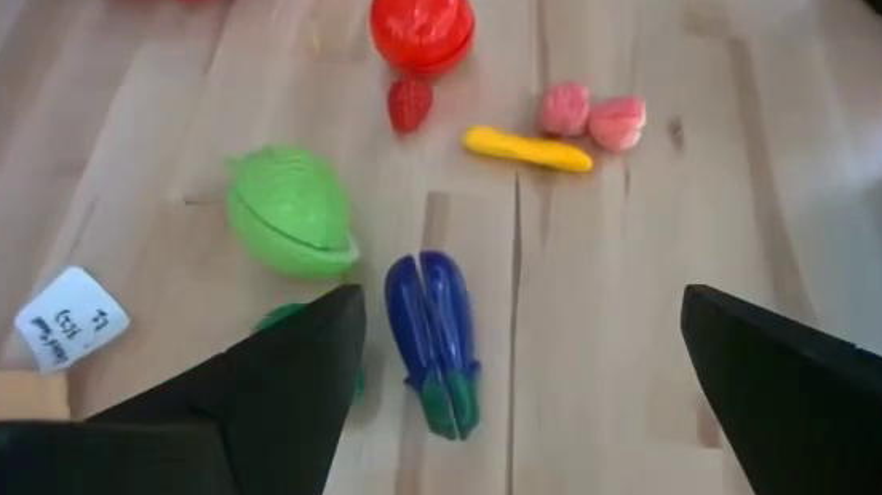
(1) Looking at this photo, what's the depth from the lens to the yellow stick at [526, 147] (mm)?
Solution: Roughly 256 mm.
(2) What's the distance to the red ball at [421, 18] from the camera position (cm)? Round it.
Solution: Roughly 26 cm.
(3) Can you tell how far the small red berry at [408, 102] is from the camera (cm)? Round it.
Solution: Roughly 26 cm.
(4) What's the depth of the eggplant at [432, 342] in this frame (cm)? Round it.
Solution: Roughly 20 cm.
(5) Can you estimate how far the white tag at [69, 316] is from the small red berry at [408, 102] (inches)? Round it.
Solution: Roughly 7 in.
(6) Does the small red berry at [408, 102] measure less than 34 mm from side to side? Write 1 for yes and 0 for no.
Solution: 1
